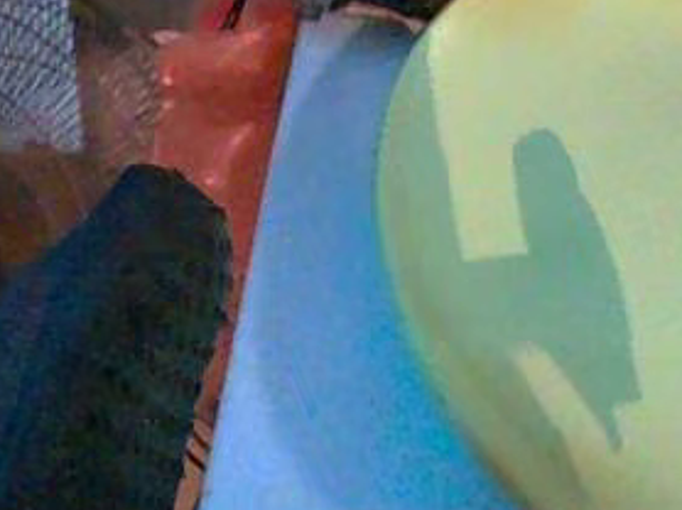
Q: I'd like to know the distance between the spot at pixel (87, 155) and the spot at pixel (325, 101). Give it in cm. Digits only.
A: 61
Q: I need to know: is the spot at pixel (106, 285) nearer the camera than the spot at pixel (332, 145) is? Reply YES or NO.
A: YES
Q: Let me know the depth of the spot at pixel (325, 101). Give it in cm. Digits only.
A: 25
